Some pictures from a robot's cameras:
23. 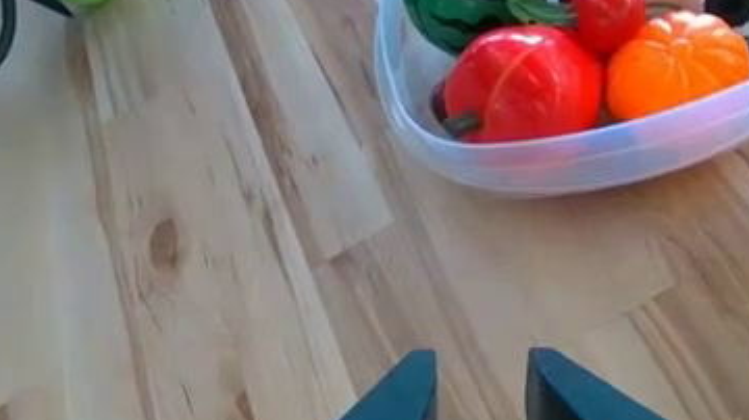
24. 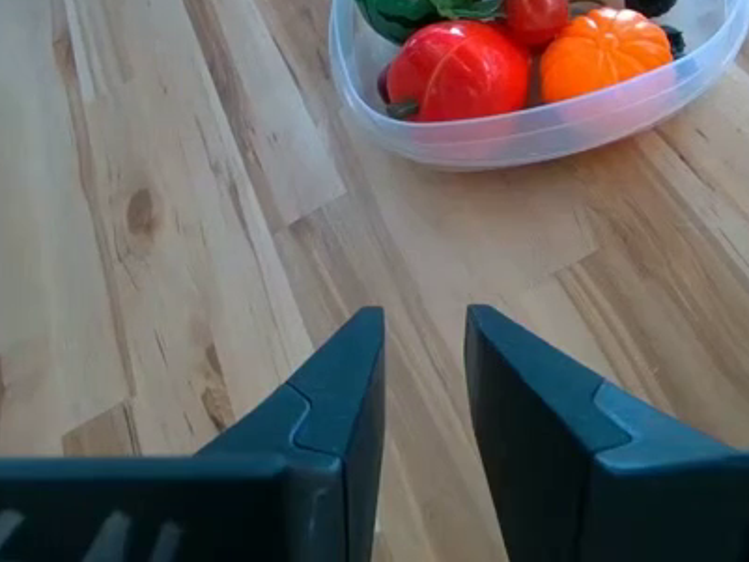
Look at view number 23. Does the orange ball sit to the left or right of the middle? right
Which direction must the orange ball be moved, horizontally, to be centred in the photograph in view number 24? left
